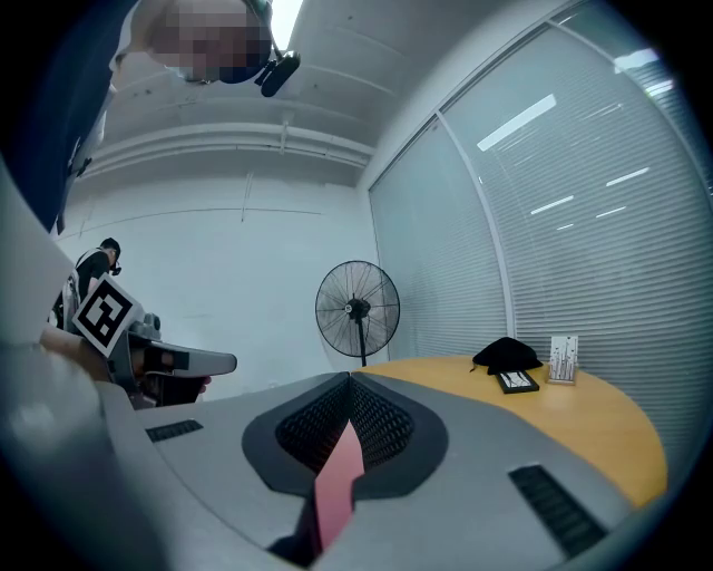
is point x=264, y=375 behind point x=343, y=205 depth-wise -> no
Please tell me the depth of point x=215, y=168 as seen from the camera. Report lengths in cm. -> The depth of point x=215, y=168 is 135 cm.
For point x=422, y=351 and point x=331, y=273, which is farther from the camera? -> When point x=422, y=351 and point x=331, y=273 are compared by camera distance, the farther is point x=331, y=273.
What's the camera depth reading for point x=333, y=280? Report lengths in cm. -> Relative to the camera, point x=333, y=280 sits at a depth of 136 cm.
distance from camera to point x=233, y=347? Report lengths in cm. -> In this image, the depth of point x=233, y=347 is roughly 123 cm.
